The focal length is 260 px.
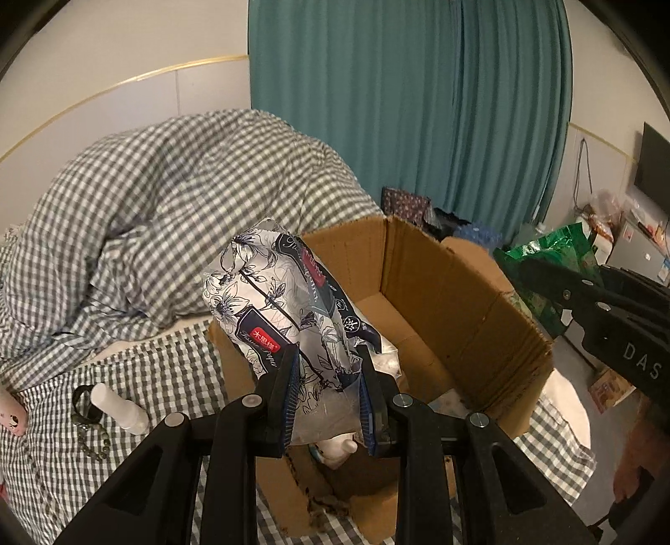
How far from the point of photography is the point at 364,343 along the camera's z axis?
131 millimetres

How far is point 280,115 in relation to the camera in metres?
1.089

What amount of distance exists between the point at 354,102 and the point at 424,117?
61.1 cm

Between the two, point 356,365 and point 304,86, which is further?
point 304,86

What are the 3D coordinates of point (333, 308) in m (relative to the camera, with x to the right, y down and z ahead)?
(0.004, 0.011, 0.130)

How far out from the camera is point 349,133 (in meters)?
1.358

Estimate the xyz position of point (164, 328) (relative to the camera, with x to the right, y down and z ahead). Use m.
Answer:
(-0.285, 0.073, 0.391)

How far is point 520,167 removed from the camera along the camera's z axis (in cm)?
132.8

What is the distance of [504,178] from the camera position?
1.475 m

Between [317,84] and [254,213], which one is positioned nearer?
[254,213]

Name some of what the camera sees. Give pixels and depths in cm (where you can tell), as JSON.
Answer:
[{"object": "chain", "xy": [104, 443]}, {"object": "cardboard box", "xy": [456, 310], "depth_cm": 28.4}, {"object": "white bottle", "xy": [119, 409], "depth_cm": 21.9}, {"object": "floral tissue pack", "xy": [284, 310], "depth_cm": 12.9}]

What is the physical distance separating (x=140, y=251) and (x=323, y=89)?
129.1cm

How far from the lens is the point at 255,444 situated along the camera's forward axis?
0.065 metres

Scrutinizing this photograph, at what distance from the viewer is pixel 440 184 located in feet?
6.291

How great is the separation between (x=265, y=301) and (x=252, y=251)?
0.029 meters

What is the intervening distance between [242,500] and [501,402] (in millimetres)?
296

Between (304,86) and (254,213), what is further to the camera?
(304,86)

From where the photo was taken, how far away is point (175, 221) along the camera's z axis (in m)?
0.327
